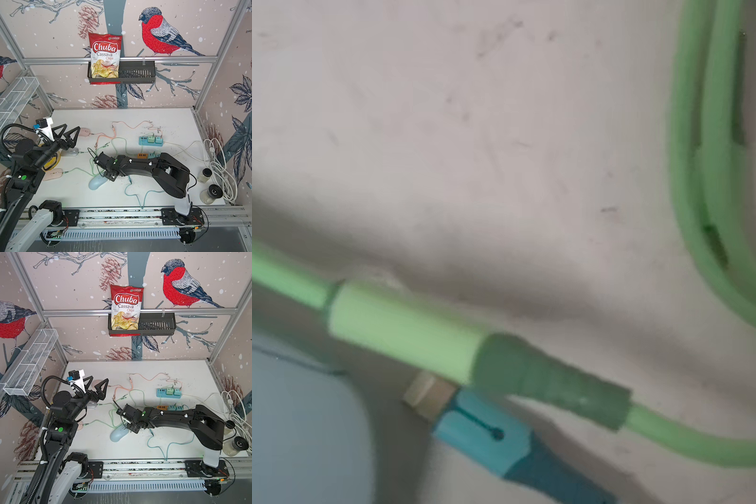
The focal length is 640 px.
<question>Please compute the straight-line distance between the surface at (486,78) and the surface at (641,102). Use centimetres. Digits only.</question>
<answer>2.7</answer>
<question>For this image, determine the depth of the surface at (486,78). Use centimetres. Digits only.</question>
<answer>10.9</answer>
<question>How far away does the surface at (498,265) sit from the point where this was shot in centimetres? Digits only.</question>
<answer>11.0</answer>
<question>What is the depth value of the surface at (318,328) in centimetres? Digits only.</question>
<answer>10.8</answer>
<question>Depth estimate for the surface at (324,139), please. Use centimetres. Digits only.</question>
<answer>10.8</answer>
